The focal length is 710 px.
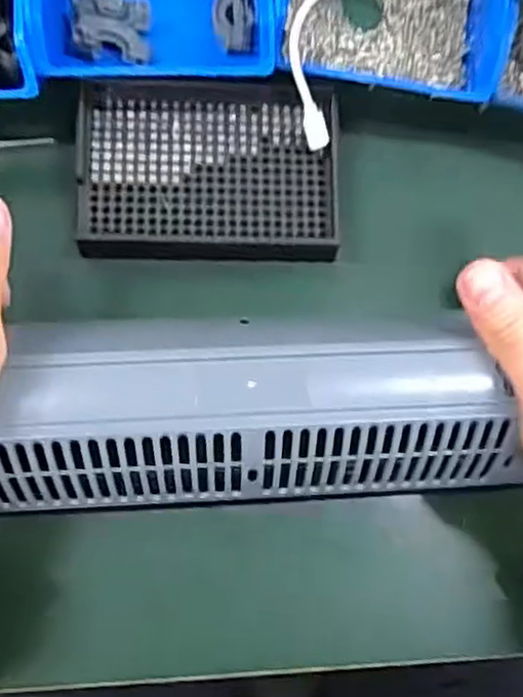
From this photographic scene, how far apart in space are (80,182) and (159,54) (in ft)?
0.279

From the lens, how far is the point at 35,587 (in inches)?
13.36

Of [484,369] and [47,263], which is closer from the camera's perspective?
[484,369]

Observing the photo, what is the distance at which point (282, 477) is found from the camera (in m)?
0.314

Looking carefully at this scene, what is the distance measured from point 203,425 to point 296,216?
0.474 ft

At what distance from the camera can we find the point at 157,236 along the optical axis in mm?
376

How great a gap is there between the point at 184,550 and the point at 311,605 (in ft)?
0.252

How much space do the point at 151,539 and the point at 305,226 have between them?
0.604 feet

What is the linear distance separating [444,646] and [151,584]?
0.523 feet

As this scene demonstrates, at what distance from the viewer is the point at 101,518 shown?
353 mm

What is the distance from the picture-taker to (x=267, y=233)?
0.380m

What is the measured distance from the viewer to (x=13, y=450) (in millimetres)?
287

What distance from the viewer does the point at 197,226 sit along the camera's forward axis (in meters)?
0.379

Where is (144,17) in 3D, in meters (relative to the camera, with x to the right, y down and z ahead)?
(-0.063, -0.176, 0.402)

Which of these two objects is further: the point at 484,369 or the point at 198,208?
the point at 198,208

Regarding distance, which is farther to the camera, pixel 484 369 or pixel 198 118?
pixel 198 118

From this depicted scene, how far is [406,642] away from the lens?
0.368 meters

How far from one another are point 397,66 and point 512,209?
10.0 centimetres

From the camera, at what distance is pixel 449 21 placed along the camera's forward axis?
40.8cm

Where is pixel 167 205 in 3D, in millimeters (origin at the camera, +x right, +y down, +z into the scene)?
(-49, -73, 380)

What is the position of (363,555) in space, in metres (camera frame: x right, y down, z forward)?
(0.056, 0.115, 0.378)
